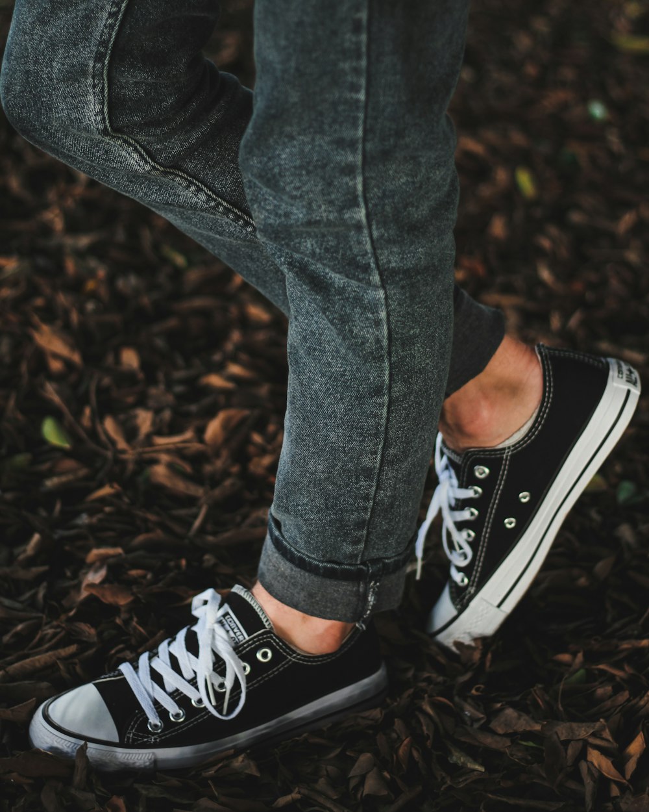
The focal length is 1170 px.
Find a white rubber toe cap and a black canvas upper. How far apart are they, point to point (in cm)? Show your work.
White rubber toe cap: pixel (84, 714), depth ≈ 88.0 cm
Black canvas upper: pixel (263, 682), depth ≈ 89.8 cm
Gap in the image plane ≈ 13.5 cm
Depth gap = 89.8 - 88.0 = 1.8 cm
Total distance = sqrt(gap in the image plane^2 + depth gap^2) = sqrt(13.5^2 + 1.8^2) = 13.6 cm
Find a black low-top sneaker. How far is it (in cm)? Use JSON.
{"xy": [211, 692], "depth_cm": 88.3}
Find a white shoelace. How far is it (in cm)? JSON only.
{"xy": [448, 518], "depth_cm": 97.8}
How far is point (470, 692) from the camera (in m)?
0.956
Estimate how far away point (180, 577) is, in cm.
103.4
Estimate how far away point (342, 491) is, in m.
0.796
